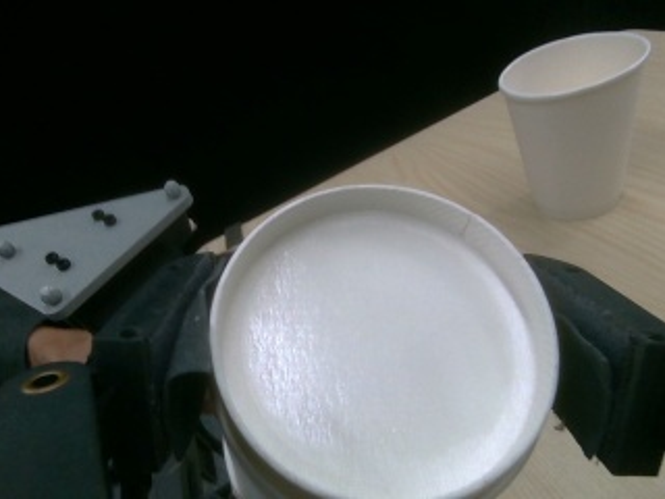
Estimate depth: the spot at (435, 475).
The depth is 6.8cm.
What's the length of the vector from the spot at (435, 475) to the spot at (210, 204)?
Estimated: 53.7cm.
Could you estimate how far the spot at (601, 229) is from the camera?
I'd say 32.7cm.
